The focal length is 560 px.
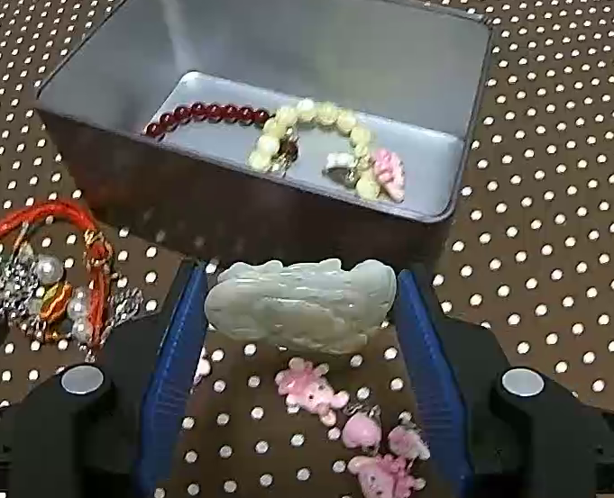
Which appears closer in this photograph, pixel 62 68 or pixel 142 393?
pixel 142 393

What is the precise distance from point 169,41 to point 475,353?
0.684ft

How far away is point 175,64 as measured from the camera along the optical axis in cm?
25.2

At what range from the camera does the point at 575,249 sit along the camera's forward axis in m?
0.208

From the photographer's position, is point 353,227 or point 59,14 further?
point 59,14

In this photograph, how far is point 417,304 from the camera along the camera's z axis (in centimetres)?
10.7

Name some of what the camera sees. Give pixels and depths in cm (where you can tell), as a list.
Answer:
- pale jade pendant (300,304): 12.2 cm
- pink charm (384,175): 21.7 cm
- cream bead bracelet (317,129)
- red bead bracelet (205,114)
- metal tin (416,101): 22.7 cm

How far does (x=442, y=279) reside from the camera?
8.15 inches

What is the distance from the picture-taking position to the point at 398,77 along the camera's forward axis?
219 mm

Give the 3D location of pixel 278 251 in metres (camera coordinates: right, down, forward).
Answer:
(-0.009, 0.001, 0.182)

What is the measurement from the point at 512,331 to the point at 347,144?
0.106 metres

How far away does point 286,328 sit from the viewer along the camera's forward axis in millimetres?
122

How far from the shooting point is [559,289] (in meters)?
0.200

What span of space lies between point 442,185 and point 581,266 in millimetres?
68

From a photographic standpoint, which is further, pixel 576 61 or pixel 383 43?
pixel 576 61

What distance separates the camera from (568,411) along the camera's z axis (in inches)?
2.87

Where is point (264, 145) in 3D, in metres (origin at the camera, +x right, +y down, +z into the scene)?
(-0.017, -0.042, 0.226)
